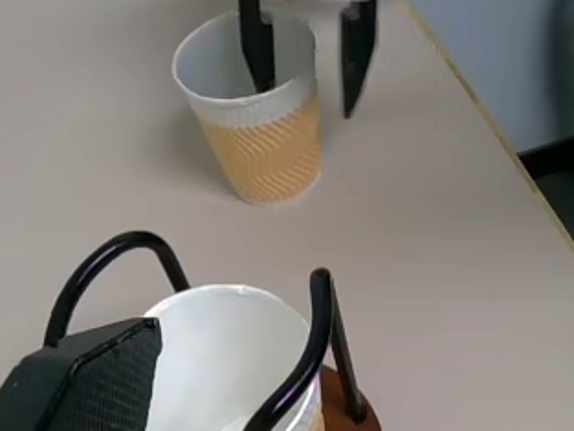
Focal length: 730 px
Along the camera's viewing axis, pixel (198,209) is 41 centimeters out.
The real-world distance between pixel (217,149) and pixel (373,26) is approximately 10 centimeters.
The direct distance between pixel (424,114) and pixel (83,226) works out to 21 centimeters.
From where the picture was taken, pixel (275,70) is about 39 centimeters away.
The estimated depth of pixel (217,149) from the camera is 39 centimeters.
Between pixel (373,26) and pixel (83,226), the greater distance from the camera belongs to pixel (83,226).
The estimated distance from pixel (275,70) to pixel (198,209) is 9 centimeters.
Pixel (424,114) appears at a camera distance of 43 centimeters.
